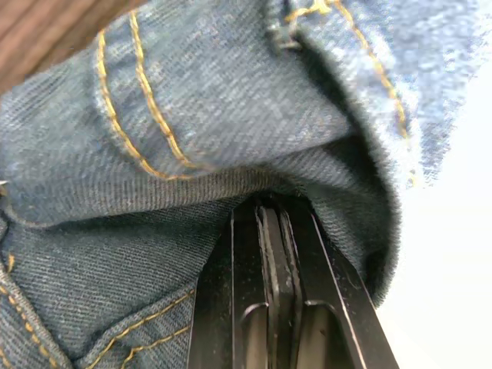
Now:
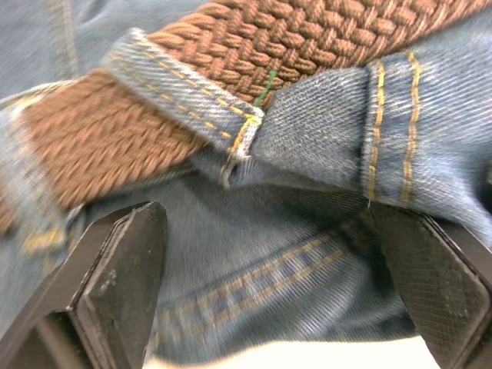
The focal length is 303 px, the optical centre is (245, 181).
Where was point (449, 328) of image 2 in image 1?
on the gripper
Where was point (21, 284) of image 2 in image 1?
out of view
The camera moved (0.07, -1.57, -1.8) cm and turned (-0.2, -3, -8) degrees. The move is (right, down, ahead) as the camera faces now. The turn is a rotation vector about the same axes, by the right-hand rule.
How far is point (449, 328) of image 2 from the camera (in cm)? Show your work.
In image 1: it moves with the camera, so can't triangulate
Estimated depth ~ 6.7 cm
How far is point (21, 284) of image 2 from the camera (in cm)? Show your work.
In image 1: out of view, so can't triangulate
Estimated depth ~ 9.6 cm
